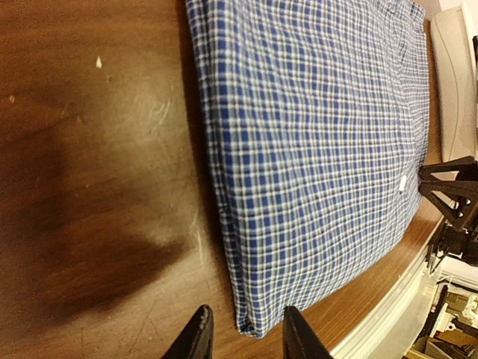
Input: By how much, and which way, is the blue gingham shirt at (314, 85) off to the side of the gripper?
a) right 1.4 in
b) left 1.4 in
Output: a) right 1.4 in
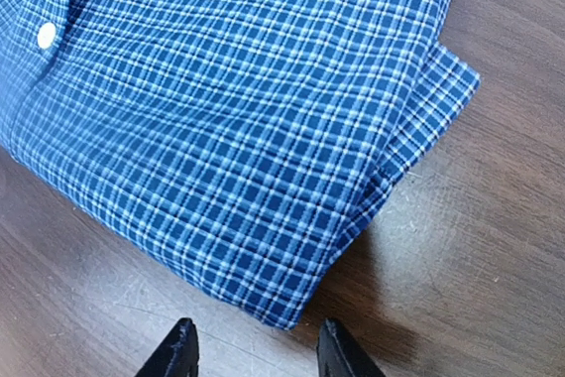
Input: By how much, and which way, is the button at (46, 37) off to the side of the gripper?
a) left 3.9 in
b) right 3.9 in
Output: a) left 3.9 in
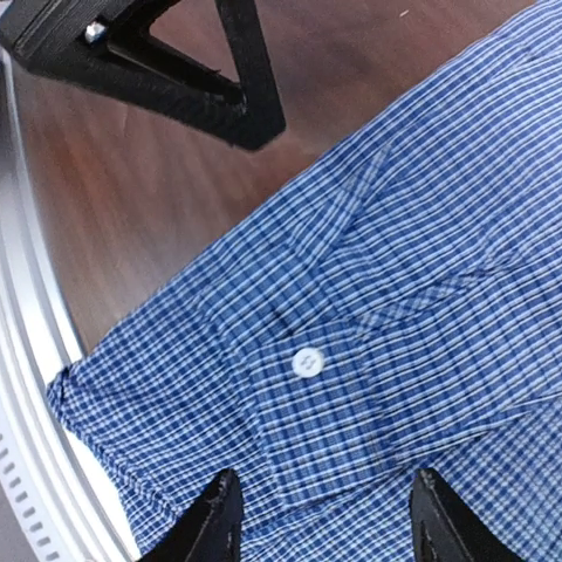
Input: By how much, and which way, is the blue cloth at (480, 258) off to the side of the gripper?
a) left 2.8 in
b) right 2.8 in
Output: b) right 2.8 in
